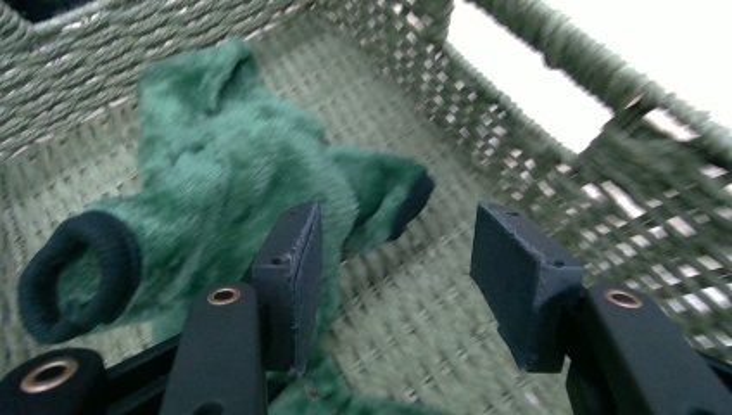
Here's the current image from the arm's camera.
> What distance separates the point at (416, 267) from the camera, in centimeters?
20.7 centimeters
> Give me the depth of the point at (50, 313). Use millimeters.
109 millimeters
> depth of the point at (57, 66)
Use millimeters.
229 millimeters
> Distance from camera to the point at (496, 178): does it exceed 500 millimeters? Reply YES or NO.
NO
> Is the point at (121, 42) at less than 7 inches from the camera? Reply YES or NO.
NO
